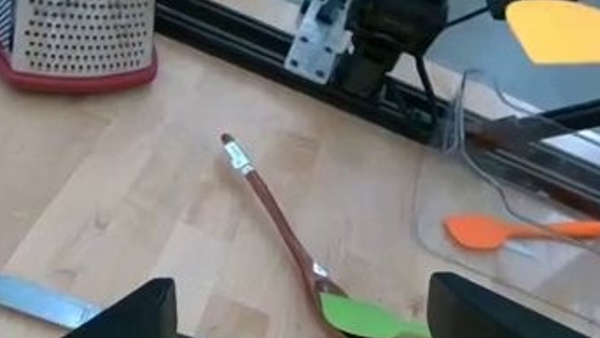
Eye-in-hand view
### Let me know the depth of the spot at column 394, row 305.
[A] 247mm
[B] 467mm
[B]

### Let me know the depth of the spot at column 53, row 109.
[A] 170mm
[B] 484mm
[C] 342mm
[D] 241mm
[B]

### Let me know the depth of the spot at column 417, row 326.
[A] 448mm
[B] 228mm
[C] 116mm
[A]

